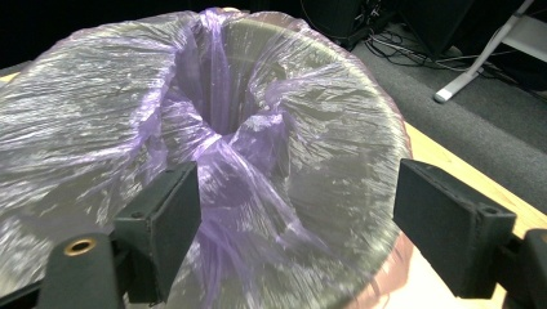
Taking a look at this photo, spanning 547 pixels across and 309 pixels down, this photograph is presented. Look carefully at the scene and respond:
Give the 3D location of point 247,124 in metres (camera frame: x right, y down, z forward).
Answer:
(-0.014, -0.017, 0.157)

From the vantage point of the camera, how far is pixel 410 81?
1.608 metres

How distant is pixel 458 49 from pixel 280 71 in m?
2.005

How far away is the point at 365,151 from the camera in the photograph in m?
0.154

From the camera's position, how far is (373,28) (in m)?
1.790

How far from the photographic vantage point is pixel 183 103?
0.563ft

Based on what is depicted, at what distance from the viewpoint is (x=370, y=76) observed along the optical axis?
18.5cm

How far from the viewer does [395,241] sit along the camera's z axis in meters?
0.119

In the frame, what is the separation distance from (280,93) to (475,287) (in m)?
0.148

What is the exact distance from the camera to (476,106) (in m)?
1.528

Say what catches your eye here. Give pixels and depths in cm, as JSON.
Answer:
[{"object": "purple bag", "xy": [212, 160], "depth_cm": 14.5}]

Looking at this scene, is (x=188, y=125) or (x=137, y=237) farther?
(x=188, y=125)

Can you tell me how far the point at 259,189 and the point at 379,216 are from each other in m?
0.058

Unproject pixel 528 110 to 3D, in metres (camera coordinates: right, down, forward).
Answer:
(1.417, -0.247, 1.546)

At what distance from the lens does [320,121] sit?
170 millimetres

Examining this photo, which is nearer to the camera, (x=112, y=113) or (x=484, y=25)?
(x=112, y=113)

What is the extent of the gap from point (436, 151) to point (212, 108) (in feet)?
1.168

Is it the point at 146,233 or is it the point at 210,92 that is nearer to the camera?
the point at 146,233
